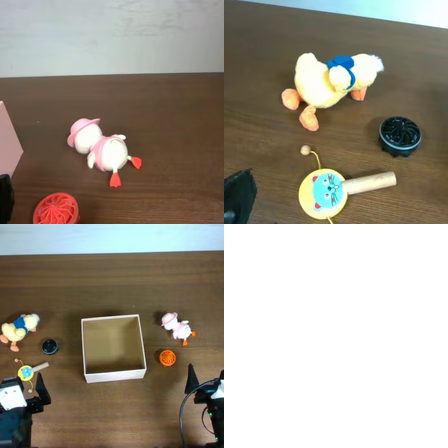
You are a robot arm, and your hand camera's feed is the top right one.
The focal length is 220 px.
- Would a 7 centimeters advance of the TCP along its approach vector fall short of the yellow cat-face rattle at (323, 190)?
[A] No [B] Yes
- [B] Yes
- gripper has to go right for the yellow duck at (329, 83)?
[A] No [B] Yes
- [A] No
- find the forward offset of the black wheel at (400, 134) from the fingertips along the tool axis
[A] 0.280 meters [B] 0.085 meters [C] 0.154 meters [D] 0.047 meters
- [C] 0.154 meters
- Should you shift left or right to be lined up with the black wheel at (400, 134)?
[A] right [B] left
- [A] right
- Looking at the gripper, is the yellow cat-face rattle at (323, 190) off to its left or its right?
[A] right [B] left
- [B] left
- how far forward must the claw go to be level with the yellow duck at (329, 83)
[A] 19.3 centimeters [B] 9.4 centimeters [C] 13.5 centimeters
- [A] 19.3 centimeters
